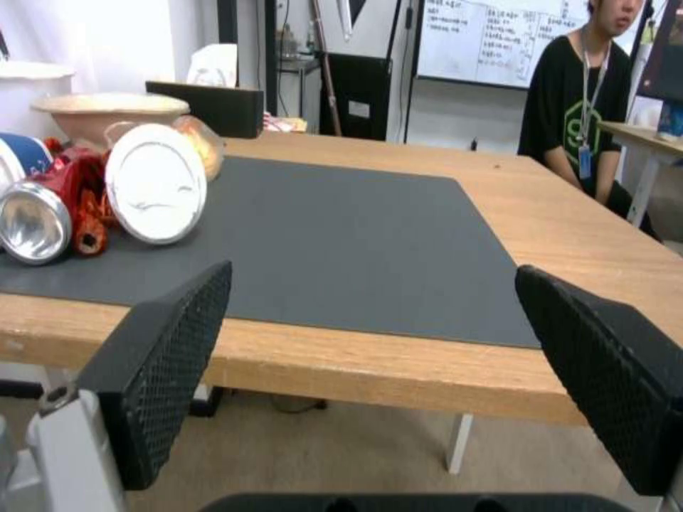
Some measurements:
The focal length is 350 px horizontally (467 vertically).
How much is the distance from the spot at pixel column 184, row 131 to the spot at pixel column 198, row 316?
A. 92.3 centimeters
B. 44.9 centimeters
Answer:
B. 44.9 centimeters
Does the spot at pixel column 573, row 302 lie beyond 20 centimeters of the camera?
A. No
B. Yes
Answer:
A. No
ok so the spot at pixel column 358, row 410 and the spot at pixel column 68, row 199, which one is further away from the camera in this shot
A. the spot at pixel column 358, row 410
B. the spot at pixel column 68, row 199
Answer:
A. the spot at pixel column 358, row 410
